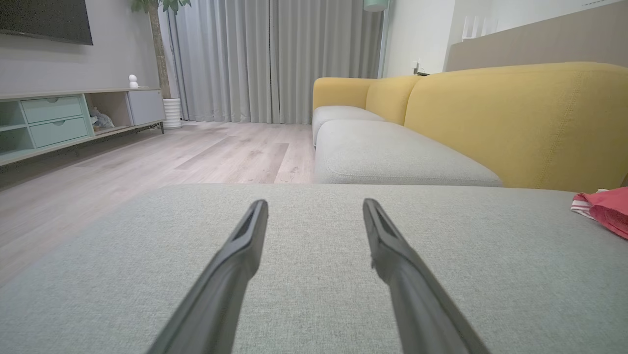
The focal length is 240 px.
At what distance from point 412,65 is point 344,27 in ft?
4.961

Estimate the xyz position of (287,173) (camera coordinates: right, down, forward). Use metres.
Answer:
(-0.176, -0.092, 1.613)

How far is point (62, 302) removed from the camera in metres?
0.215

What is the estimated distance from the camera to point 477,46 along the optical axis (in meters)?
1.367

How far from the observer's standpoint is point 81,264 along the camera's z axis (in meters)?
0.263

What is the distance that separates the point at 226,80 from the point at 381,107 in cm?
243.2

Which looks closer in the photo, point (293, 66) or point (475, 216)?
point (475, 216)

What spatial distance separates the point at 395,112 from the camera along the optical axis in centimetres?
178.1

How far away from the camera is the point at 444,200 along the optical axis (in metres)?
0.411

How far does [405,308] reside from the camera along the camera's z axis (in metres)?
0.067

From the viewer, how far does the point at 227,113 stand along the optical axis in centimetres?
360.8

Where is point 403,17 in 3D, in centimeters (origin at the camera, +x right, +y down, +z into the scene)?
(94.9, -180.4, 249.6)

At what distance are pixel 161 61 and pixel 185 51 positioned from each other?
0.667 metres

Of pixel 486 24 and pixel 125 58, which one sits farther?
pixel 125 58

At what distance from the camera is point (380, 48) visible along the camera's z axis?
10.818 feet

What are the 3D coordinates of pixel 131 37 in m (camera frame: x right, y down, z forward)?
(-1.958, -1.606, 2.468)

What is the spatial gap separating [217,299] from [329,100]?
9.565 feet

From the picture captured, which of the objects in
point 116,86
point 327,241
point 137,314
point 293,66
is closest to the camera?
point 137,314

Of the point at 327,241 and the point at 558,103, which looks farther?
the point at 558,103

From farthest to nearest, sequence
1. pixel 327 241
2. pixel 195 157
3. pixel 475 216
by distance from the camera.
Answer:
pixel 195 157 → pixel 475 216 → pixel 327 241

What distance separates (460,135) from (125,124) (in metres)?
2.674

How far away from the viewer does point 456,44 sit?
5.186 ft

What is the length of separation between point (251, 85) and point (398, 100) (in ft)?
8.074
